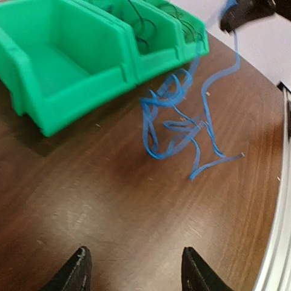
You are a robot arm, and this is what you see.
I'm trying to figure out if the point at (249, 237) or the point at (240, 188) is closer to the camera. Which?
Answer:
the point at (249, 237)
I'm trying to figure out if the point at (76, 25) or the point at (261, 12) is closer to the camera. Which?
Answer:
the point at (261, 12)
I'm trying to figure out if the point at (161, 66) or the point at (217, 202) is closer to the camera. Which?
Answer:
the point at (217, 202)
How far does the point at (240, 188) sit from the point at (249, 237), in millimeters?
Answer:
63 mm
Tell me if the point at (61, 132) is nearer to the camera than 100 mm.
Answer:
no
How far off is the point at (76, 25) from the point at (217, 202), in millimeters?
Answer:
269 mm
